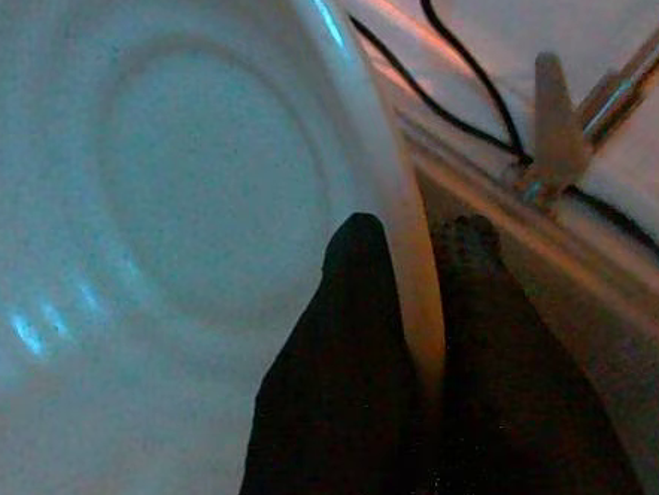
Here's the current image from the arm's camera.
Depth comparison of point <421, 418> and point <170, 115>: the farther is point <170, 115>.
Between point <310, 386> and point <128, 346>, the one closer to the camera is point <310, 386>.
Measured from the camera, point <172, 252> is 0.155 m away.
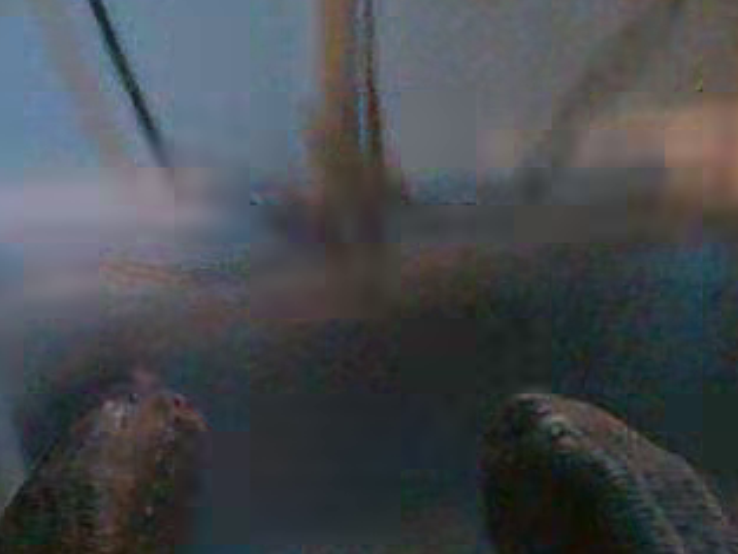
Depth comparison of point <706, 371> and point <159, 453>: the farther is point <706, 371>.
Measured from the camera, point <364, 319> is 0.518 m away.
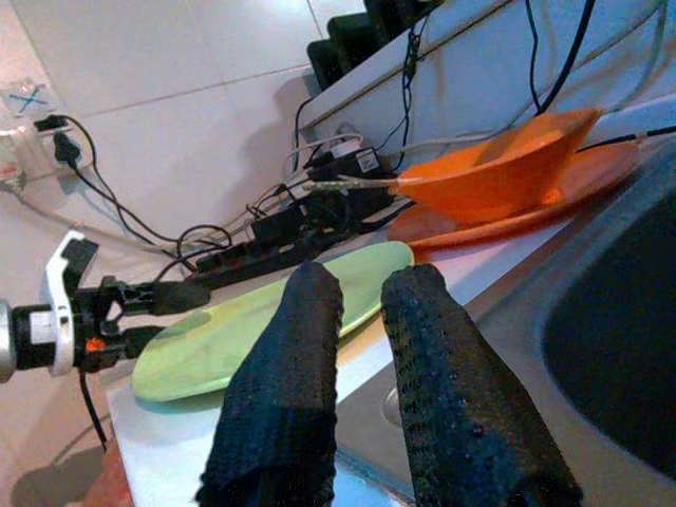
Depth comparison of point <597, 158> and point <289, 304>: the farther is point <597, 158>.
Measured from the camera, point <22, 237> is 0.684 m away.
